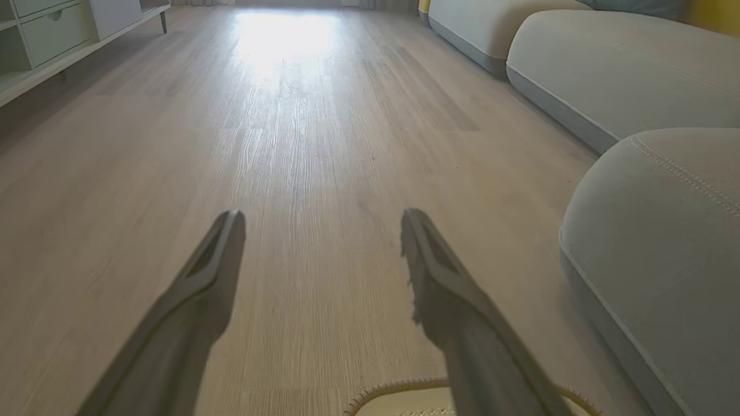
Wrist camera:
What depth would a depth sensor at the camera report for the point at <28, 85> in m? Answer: Around 1.026 m.
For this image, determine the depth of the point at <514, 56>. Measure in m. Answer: About 1.646 m from the camera.
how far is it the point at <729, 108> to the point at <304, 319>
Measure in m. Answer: Best guess: 0.965 m.
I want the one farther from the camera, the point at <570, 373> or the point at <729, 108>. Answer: That would be the point at <729, 108>.
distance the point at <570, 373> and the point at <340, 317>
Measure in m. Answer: Close to 0.371 m.
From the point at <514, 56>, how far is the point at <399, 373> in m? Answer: Close to 1.446 m.
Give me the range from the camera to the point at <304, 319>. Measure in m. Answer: It's 0.696 m away.
